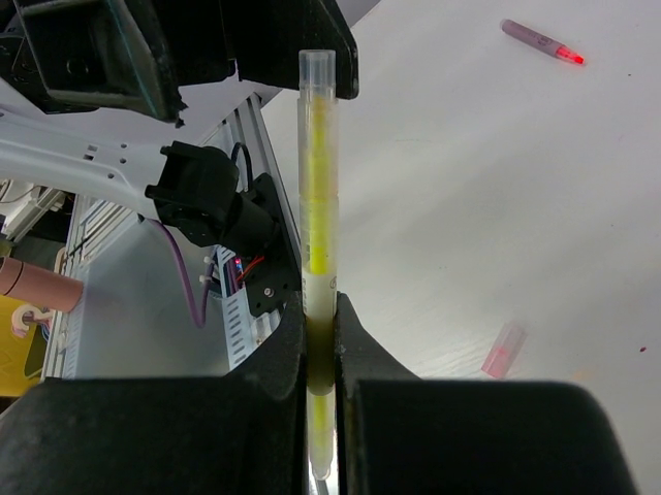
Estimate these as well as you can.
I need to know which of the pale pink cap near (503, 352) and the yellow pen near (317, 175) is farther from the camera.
The pale pink cap.
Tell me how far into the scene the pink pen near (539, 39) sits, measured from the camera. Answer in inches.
About 14.8 inches.
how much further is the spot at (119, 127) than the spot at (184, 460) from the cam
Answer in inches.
About 24.9 inches.
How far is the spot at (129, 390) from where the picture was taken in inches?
About 1.4 inches.
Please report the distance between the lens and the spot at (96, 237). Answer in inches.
About 32.8 inches.
